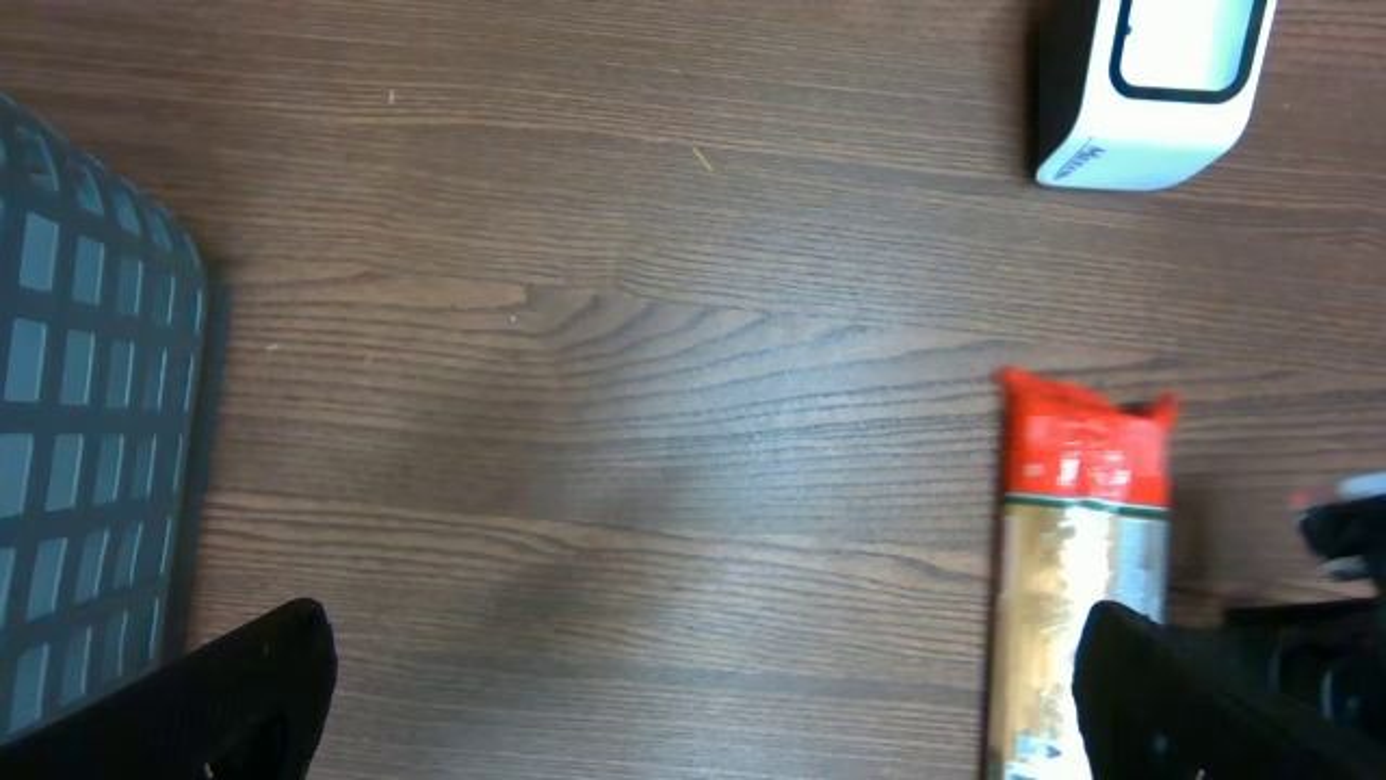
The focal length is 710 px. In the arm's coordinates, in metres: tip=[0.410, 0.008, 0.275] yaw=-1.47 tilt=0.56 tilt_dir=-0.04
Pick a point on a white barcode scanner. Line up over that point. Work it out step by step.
White barcode scanner: pixel (1148, 66)
Where the gripper would land: (647, 508)
Error right in the image ≈ 0.242 m
Error up in the image ≈ 0.223 m
Image right, in the arm's axes = (cos(yaw), sin(yaw)) = (cos(-1.47), sin(-1.47)) = (0.101, -0.995)
Image up, in the arm's axes = (-sin(yaw), cos(yaw)) = (0.995, 0.101)
Move = error right × image right + error up × image up = 0.242 × (0.101, -0.995) + 0.223 × (0.995, 0.101) = (0.246, -0.218) m
Target = tip + move = (0.410, 0.008) + (0.246, -0.218) = (0.656, -0.210) m
Length of the move = √(0.246² + (-0.218)²) = 0.329 m
Already lined up (within 0.02 m)? 0.329 ≥ 0.02, so no
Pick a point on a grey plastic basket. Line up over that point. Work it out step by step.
Grey plastic basket: pixel (102, 274)
Where the gripper would land: (647, 508)
Error right in the image ≈ -0.212 m
Error up in the image ≈ 0.094 m
Image right, in the arm's axes = (cos(yaw), sin(yaw)) = (cos(-1.47), sin(-1.47)) = (0.101, -0.995)
Image up, in the arm's axes = (-sin(yaw), cos(yaw)) = (0.995, 0.101)
Move = error right × image right + error up × image up = -0.212 × (0.101, -0.995) + 0.094 × (0.995, 0.101) = (0.072, 0.220) m
Target = tip + move = (0.410, 0.008) + (0.072, 0.220) = (0.482, 0.228) m
Length of the move = √(0.072² + 0.220²) = 0.231 m
Already lined up (within 0.02 m)? 0.231 ≥ 0.02, so no
